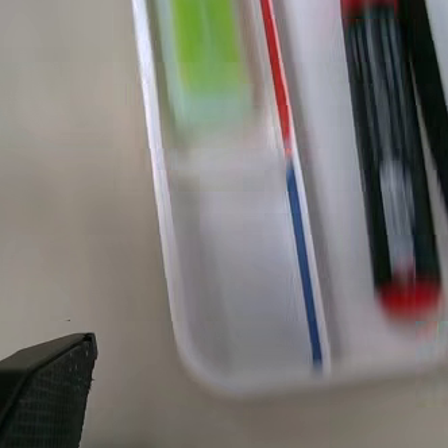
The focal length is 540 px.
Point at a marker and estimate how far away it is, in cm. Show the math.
Position in the image: (402, 246)
Endpoints: (358, 150), (420, 142)
Size in pixels = sqrt((420 - 358)**2 + (150 - 142)**2) = 63 px
Actual size ~ 1.8 cm
Depth = focal length * actual size / size in pixels = 540 * 1.8 / 63 = 15.4 cm
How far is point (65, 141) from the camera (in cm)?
16.9
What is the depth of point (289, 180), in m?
0.17
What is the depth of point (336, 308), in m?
0.16
